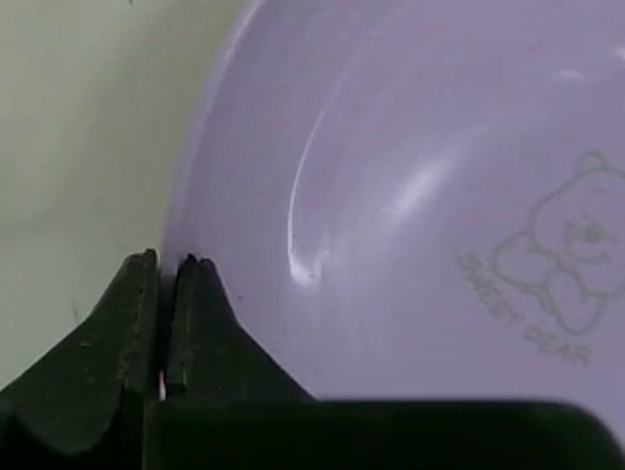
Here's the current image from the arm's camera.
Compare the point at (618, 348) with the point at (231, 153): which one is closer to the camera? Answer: The point at (231, 153)
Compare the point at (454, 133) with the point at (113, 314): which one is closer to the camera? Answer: The point at (113, 314)
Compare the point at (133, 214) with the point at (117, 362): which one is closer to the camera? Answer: The point at (117, 362)
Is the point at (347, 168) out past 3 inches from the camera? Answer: Yes
